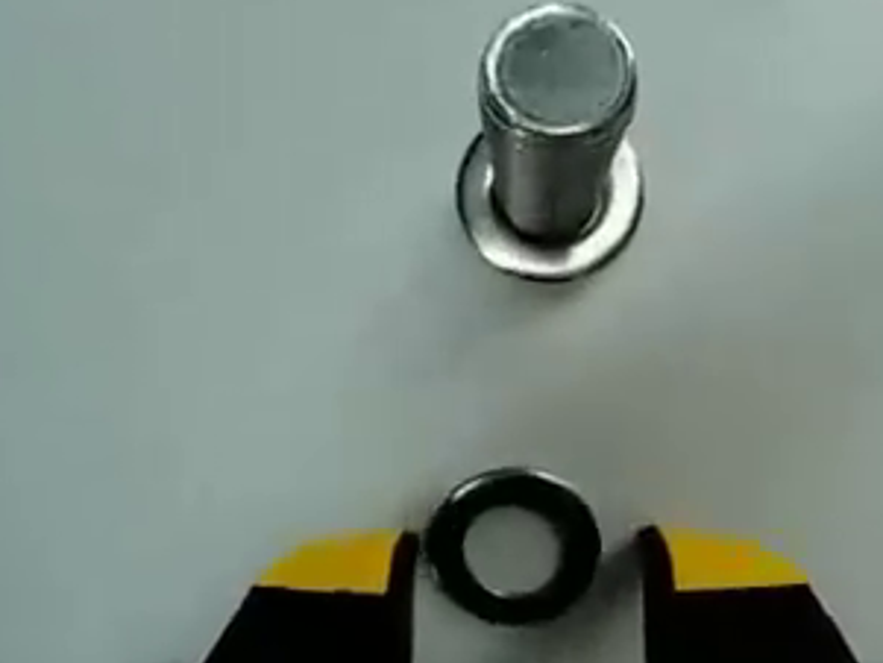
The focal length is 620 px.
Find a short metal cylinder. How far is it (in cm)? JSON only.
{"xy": [558, 63], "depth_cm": 7.0}
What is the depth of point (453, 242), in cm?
13.5
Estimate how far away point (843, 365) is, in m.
0.128
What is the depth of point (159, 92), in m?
0.143
